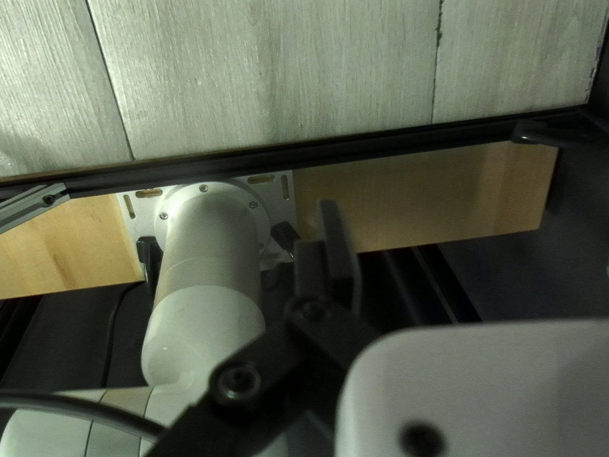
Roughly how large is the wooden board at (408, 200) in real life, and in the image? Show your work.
Real size ≈ 28.5 cm
Endpoints: (298, 215), (549, 181)
Size in pixels = √((549 - 298)² + (215 - 181)²) = 253 px
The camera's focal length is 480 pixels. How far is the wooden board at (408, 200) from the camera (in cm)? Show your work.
Depth = focal length · real size / size in pixels = 480 · 28.5 / 253 = 54.1 cm
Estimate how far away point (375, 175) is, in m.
0.517
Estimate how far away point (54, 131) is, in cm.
46.5
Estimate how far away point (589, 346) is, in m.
0.079
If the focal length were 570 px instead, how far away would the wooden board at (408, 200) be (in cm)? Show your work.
Depth = focal length · real size / size in pixels = 570 · 28.5 / 253 = 64.2 cm
